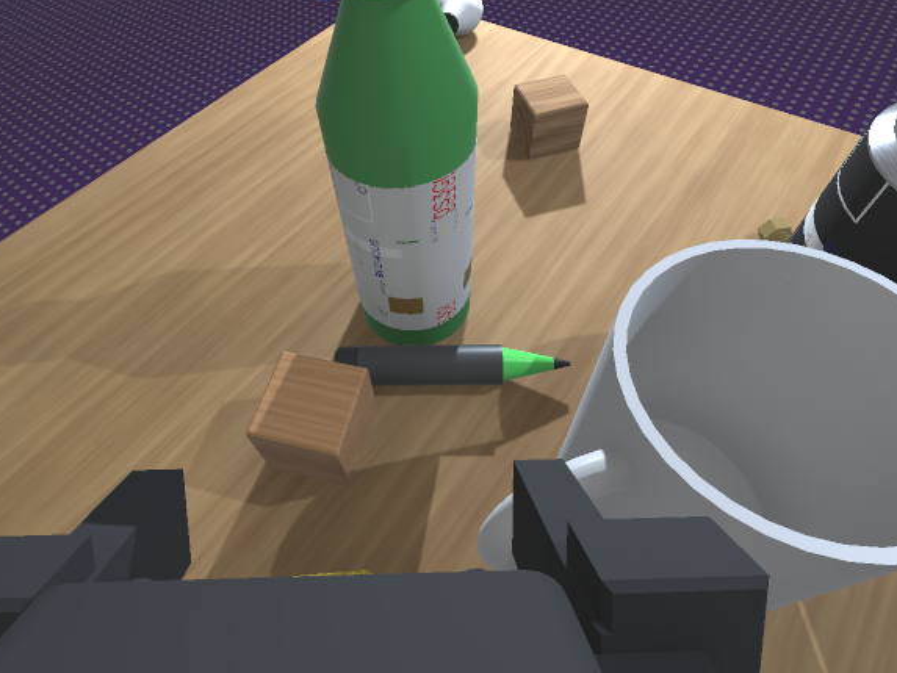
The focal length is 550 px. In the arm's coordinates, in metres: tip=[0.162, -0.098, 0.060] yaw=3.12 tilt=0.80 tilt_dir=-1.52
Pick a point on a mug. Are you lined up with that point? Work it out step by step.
Mug: at (750, 412)
Where the gripper would land if it went straight down: (399, 603)
Error right in the picture ≈ 0.131 m
Error up in the picture ≈ 0.051 m
Picture right, in the arm's axes = (cos(yaw), sin(yaw)) = (cos(3.12), sin(3.12)) = (-1.000, 0.022)
Picture up, in the arm's axes = (-sin(yaw), cos(yaw)) = (-0.022, -1.000)
Move = error right * picture right + error up * picture up = 0.131 * (-1.000, 0.022) + 0.051 * (-0.022, -1.000) = (-0.132, -0.048) m
New position = tip + move = (0.162, -0.098) + (-0.132, -0.048) = (0.030, -0.146) m
Length of the move = sqrt((-0.132)^2 + (-0.048)^2) = 0.140 m
Lined up (within 0.02 m)? 0.140 >= 0.02, so no
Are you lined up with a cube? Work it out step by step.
Cube: at (315, 418)
Where the gripper would land if it went straight down: (399, 603)
Error right in the picture ≈ -0.027 m
Error up in the picture ≈ 0.057 m
Picture right, in the arm's axes = (cos(yaw), sin(yaw)) = (cos(3.12), sin(3.12)) = (-1.000, 0.022)
Picture up, in the arm's axes = (-sin(yaw), cos(yaw)) = (-0.022, -1.000)
Move = error right * picture right + error up * picture up = -0.027 * (-1.000, 0.022) + 0.057 * (-0.022, -1.000) = (0.026, -0.058) m
New position = tip + move = (0.162, -0.098) + (0.026, -0.058) = (0.188, -0.156) m
Length of the move = sqrt(0.026^2 + (-0.058)^2) = 0.064 m
Lined up (within 0.02 m)? 0.064 >= 0.02, so no
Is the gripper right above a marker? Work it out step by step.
Marker: at (445, 363)
Where the gripper would land if it went straight down: (399, 603)
Error right in the picture ≈ 0.023 m
Error up in the picture ≈ 0.090 m
Picture right, in the arm's axes = (cos(yaw), sin(yaw)) = (cos(3.12), sin(3.12)) = (-1.000, 0.022)
Picture up, in the arm's axes = (-sin(yaw), cos(yaw)) = (-0.022, -1.000)
Move = error right * picture right + error up * picture up = 0.023 * (-1.000, 0.022) + 0.090 * (-0.022, -1.000) = (-0.025, -0.089) m
New position = tip + move = (0.162, -0.098) + (-0.025, -0.089) = (0.137, -0.187) m
Length of the move = sqrt((-0.025)^2 + (-0.089)^2) = 0.092 m
Lined up (within 0.02 m)? 0.092 >= 0.02, so no
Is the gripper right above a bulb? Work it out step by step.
Bulb: at (462, 10)
Where the gripper would land if it went straight down: (399, 603)
Error right in the picture ≈ 0.057 m
Error up in the picture ≈ 0.382 m
Picture right, in the arm's axes = (cos(yaw), sin(yaw)) = (cos(3.12), sin(3.12)) = (-1.000, 0.022)
Picture up, in the arm's axes = (-sin(yaw), cos(yaw)) = (-0.022, -1.000)
Move = error right * picture right + error up * picture up = 0.057 * (-1.000, 0.022) + 0.382 * (-0.022, -1.000) = (-0.065, -0.381) m
New position = tip + move = (0.162, -0.098) + (-0.065, -0.381) = (0.097, -0.479) m
Length of the move = sqrt((-0.065)^2 + (-0.381)^2) = 0.387 m
Lined up (within 0.02 m)? 0.387 >= 0.02, so no
